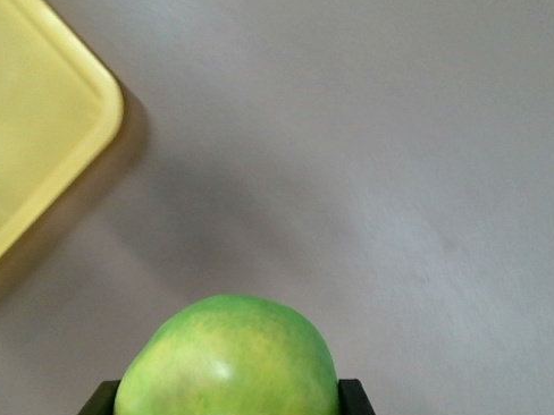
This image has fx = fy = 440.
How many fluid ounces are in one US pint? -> There are 16 US fluid ounces in one US pint.
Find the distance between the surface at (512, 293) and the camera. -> It's roughly 32.6 centimeters from the lens.
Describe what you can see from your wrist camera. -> A rounded green object that looks like a fruit is at the bottom of the view, with dark gripper fingers on either side of it. The corner of a yellow tray or shallow container is at the upper left. The rest of the view is a plain grey surface with soft shadows.
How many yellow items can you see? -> One.
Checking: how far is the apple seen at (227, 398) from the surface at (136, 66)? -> Estimated: 30.3 centimeters.
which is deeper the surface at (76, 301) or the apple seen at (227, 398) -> It's the surface at (76, 301).
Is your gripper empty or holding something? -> It appears to be holding a rounded green object between its fingers.
